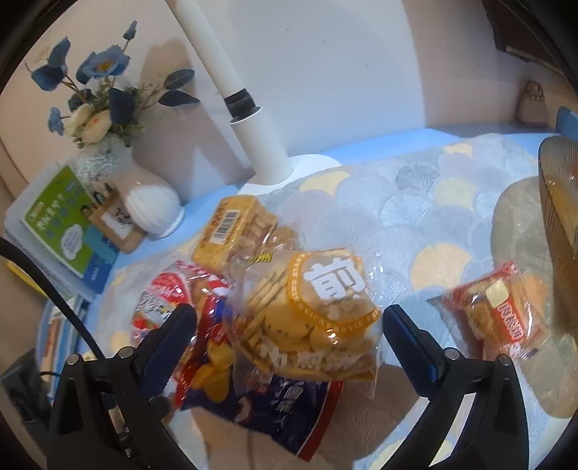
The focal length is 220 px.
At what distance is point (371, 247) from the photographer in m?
0.18

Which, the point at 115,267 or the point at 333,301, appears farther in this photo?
the point at 115,267

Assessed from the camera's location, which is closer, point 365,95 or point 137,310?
point 137,310

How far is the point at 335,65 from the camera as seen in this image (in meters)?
0.23

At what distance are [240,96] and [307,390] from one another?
282 mm

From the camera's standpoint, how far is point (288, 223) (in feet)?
0.71

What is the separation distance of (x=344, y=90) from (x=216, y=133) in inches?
8.04

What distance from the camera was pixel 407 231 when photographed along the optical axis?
0.576 ft

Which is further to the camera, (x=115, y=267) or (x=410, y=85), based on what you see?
(x=115, y=267)

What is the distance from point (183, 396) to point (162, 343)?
0.07 metres

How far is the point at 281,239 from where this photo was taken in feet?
0.64

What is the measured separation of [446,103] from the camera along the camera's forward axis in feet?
0.78

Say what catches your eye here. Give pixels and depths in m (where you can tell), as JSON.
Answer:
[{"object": "blue chip bag", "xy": [274, 401], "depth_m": 0.103}, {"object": "small red cake packet", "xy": [498, 314]}, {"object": "amber glass bowl", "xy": [556, 202]}]

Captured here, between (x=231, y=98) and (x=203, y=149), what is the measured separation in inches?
5.46

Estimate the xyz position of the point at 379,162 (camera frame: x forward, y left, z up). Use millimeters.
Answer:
(226, -105, 89)

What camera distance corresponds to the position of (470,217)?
154 mm

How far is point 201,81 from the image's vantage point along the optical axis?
9.43 inches

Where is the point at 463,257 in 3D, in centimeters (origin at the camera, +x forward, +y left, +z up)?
(13.9, -14.3, -1.4)
